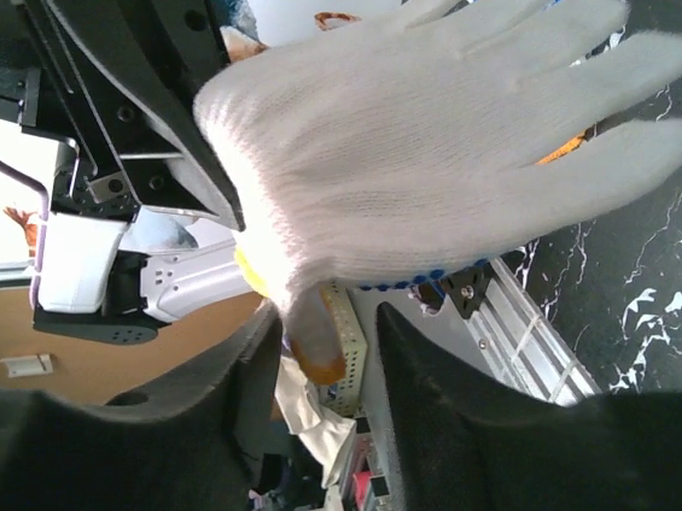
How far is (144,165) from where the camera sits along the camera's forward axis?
0.636 ft

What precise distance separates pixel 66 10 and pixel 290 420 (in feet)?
2.480

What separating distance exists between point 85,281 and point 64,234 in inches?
3.01

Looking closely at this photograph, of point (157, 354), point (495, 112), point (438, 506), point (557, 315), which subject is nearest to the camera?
point (438, 506)

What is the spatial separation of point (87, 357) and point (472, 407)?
1.219 metres

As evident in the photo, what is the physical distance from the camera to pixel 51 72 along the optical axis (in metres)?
0.185

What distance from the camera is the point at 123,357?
1.121 meters

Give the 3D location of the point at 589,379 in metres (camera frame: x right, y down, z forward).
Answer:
(0.172, 0.086, 0.328)

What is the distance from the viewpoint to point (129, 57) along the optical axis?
0.516ft

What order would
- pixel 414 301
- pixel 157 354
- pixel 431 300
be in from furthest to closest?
pixel 157 354 > pixel 414 301 > pixel 431 300

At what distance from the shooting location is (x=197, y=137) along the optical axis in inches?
5.93

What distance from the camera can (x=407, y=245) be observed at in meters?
0.111

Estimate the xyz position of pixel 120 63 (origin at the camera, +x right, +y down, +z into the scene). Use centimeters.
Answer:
(-7.4, -6.5, 15.6)

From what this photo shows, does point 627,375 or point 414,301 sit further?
point 414,301

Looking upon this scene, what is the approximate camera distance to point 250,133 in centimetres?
13.3

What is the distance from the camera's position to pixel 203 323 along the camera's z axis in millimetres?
1104

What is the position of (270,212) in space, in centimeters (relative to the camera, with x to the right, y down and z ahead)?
(-1.8, -1.1, 12.4)

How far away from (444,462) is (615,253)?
28.8 cm

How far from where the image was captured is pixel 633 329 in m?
0.289

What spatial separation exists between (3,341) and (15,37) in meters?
1.023

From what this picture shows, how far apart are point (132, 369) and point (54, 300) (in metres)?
0.787

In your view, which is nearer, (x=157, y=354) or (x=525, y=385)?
(x=525, y=385)

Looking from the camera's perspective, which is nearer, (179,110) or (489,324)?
(179,110)
